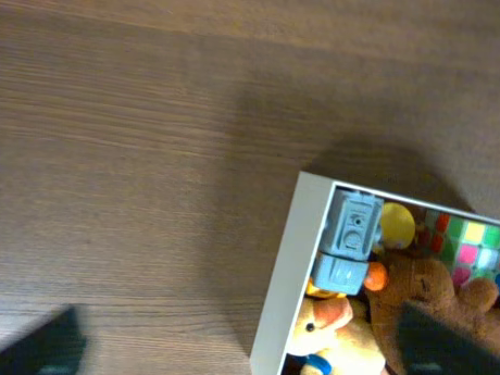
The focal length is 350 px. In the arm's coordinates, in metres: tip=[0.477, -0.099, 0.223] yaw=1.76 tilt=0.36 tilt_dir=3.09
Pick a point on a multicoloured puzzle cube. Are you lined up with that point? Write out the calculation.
Multicoloured puzzle cube: pixel (477, 248)
Going straight down, the gripper lands at: (218, 206)
Error right in the picture ~ 0.211 m
Error up in the picture ~ -0.026 m
Picture right, in the arm's axes = (cos(yaw), sin(yaw)) = (cos(1.76), sin(1.76)) = (-0.188, 0.982)
Picture up, in the arm's axes = (-sin(yaw), cos(yaw)) = (-0.982, -0.188)
Move = error right * picture right + error up * picture up = 0.211 * (-0.188, 0.982) + (-0.026) * (-0.982, -0.188) = (-0.014, 0.212) m
New position = tip + move = (0.477, -0.099) + (-0.014, 0.212) = (0.463, 0.113) m
Length of the move = sqrt((-0.014)**2 + 0.212**2) = 0.212 m
Lined up (within 0.02 m)? 0.212 >= 0.02, so no
